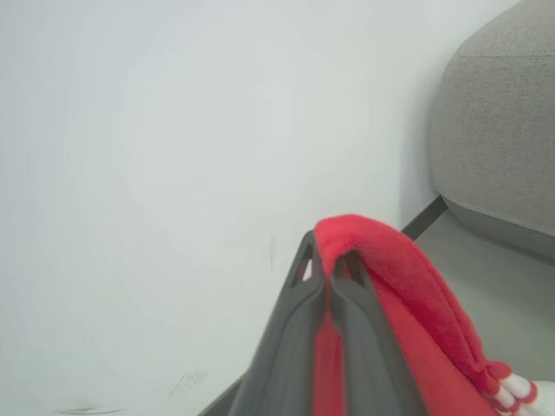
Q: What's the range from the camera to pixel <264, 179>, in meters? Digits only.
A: 0.364
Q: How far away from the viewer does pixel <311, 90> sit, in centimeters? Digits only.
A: 35.0
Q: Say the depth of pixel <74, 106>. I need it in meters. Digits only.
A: 0.256
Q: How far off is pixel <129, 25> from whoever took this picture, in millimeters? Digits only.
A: 251
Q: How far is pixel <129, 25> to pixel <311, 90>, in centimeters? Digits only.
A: 17.8
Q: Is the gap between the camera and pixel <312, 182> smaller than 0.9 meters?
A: yes
